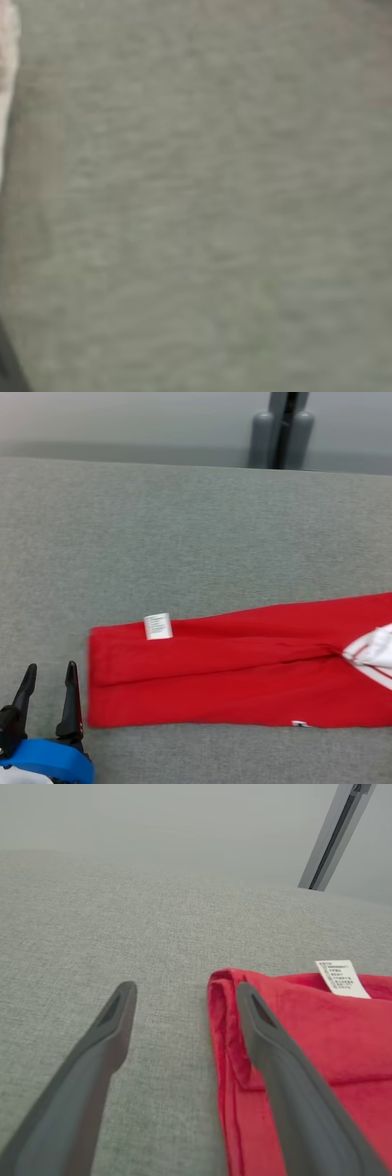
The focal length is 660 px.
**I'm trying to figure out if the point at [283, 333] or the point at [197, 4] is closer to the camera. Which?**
the point at [283, 333]

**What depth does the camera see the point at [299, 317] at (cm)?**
10.0 cm

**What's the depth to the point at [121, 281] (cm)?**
10.0 cm

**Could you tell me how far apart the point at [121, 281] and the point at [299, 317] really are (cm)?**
2.4 cm

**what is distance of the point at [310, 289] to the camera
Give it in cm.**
10.3 cm

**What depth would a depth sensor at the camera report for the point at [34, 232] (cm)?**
10.3 cm

